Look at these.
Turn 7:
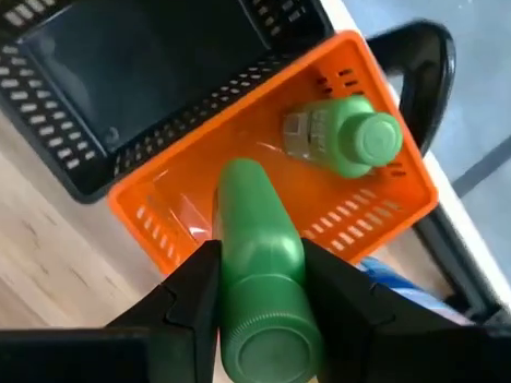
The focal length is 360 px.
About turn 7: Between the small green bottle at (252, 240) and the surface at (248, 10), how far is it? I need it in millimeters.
179 millimetres
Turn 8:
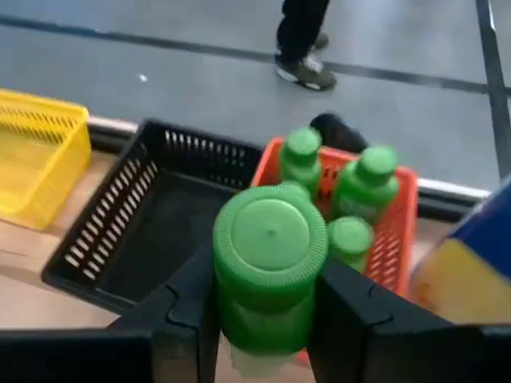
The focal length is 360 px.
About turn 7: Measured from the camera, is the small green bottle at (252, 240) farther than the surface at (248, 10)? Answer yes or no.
no
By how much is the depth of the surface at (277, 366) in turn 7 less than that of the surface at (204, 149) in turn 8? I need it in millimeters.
228 millimetres
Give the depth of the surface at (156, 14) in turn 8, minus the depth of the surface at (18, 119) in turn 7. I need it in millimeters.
1811 millimetres
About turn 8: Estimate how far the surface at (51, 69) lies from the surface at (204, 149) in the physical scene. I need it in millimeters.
1799 millimetres
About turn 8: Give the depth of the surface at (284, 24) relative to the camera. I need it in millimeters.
1565 millimetres
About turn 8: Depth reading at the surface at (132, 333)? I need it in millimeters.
34 millimetres
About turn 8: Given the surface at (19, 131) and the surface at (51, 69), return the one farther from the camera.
the surface at (51, 69)
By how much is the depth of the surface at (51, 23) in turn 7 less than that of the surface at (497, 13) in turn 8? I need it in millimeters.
1820 millimetres
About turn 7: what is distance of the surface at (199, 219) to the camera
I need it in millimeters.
235 millimetres
